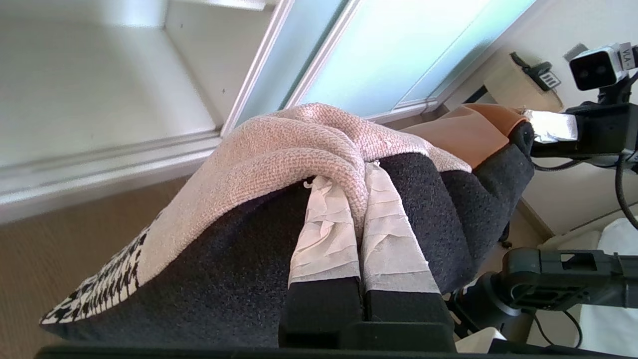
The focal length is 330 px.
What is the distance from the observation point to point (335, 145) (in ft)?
0.427

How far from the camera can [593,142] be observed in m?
0.344

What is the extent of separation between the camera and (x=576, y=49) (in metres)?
1.347

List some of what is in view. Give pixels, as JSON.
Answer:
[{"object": "cushion", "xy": [225, 259]}]
